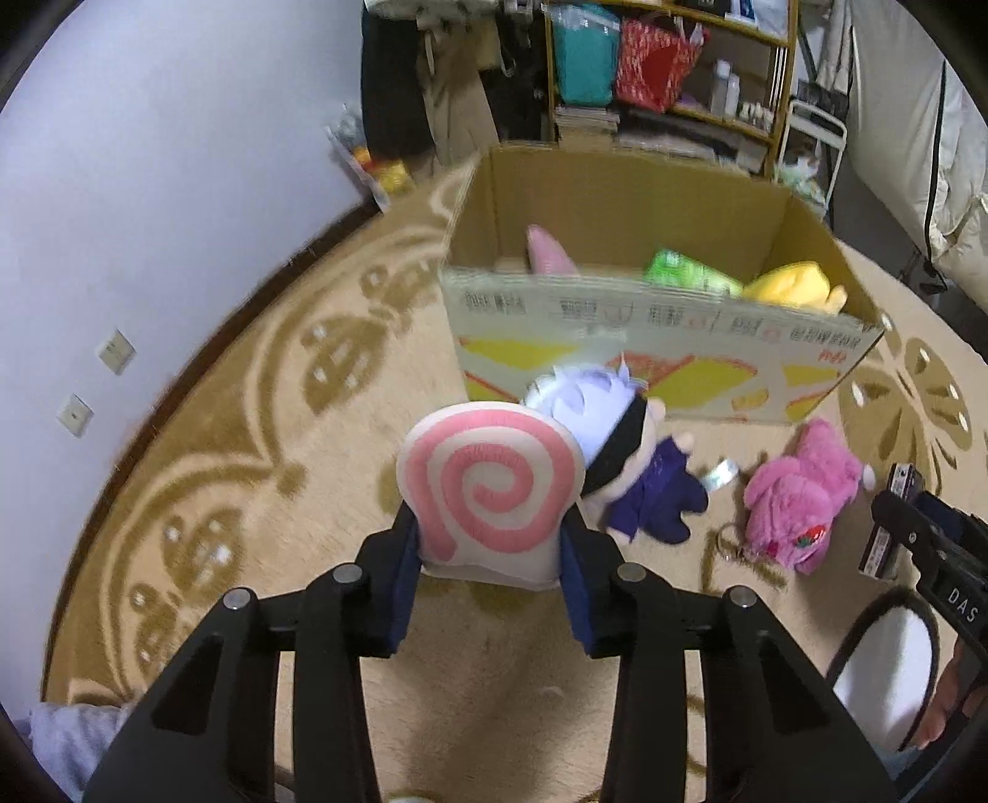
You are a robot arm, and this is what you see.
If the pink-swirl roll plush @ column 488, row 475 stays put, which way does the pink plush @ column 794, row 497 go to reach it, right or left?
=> left
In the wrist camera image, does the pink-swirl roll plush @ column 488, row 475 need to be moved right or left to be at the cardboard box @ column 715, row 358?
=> right
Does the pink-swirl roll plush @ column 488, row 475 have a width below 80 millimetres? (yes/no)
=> yes
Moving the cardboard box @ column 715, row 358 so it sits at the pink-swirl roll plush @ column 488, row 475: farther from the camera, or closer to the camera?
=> closer
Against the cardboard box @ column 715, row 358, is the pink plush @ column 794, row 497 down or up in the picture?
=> down
